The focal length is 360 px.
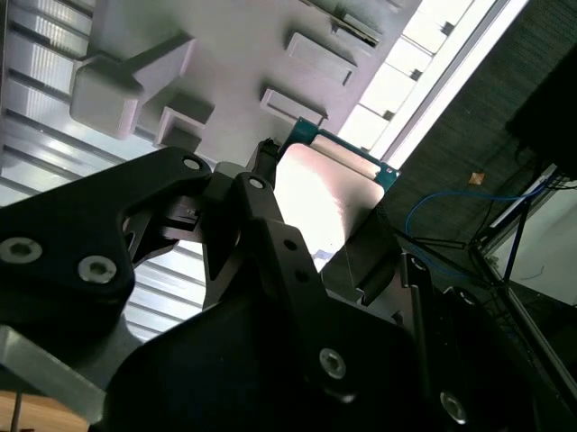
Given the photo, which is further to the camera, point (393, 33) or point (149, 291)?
point (149, 291)

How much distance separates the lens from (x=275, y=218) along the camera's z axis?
101 mm

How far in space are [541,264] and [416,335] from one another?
5.035 ft

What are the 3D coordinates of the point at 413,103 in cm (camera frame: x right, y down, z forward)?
(11.0, -9.7, 31.0)

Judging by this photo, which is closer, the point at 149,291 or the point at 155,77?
the point at 155,77

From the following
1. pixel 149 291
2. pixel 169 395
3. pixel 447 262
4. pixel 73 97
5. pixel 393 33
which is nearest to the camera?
pixel 169 395

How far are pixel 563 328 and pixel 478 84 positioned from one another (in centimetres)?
121.9

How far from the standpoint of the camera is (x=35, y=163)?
1.151ft

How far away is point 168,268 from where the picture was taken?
425mm

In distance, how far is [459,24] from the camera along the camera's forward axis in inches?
10.88

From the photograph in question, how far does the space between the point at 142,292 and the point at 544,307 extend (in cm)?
170.5

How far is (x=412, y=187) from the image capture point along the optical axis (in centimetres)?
129.1

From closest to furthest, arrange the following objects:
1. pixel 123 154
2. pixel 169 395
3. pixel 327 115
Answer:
pixel 169 395
pixel 327 115
pixel 123 154

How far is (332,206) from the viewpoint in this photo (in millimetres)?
145

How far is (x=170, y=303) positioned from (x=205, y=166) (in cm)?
39.1

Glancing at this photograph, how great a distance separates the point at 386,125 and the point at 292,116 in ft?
0.29

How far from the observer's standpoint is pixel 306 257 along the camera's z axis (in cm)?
8.7

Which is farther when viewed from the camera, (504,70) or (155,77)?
(504,70)

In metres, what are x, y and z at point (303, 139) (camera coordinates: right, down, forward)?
(0.006, -0.029, 0.141)

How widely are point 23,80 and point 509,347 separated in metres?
0.39

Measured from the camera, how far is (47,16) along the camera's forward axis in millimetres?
279

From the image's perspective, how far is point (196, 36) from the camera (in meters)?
0.28

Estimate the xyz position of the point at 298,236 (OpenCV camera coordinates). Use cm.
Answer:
(0.3, 0.6, 9.4)
